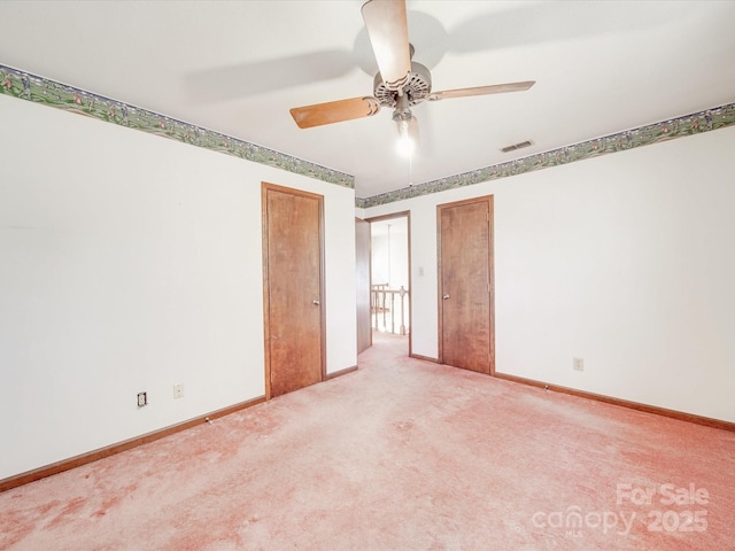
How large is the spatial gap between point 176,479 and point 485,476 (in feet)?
6.17

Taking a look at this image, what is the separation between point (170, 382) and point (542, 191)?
12.9ft

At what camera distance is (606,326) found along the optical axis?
2834 millimetres

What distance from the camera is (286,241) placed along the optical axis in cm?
315

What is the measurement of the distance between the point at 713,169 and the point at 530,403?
2405 millimetres

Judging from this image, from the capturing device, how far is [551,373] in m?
3.16

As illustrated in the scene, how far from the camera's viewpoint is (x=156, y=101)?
215 centimetres

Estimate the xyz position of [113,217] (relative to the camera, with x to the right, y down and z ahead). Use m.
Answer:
(-1.79, -0.41, 2.12)

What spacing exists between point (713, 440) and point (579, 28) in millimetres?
2894

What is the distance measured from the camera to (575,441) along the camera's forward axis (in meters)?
2.20

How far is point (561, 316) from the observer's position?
3107mm

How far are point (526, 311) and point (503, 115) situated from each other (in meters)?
2.04

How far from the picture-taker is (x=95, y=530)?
1.48m

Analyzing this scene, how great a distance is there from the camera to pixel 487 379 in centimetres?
350

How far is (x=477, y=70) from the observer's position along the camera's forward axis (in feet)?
6.07

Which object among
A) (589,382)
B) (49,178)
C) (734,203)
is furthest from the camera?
(589,382)

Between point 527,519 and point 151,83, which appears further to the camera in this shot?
point 151,83

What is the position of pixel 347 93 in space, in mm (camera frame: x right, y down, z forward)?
(-137, -1238, 2051)

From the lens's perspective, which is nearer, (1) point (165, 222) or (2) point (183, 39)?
(2) point (183, 39)

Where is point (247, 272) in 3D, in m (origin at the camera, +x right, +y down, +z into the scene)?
(-1.13, -0.03, 2.85)

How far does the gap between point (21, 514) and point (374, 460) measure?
191 centimetres

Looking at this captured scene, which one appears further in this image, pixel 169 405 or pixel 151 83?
pixel 169 405

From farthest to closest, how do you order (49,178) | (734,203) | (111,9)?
1. (734,203)
2. (49,178)
3. (111,9)
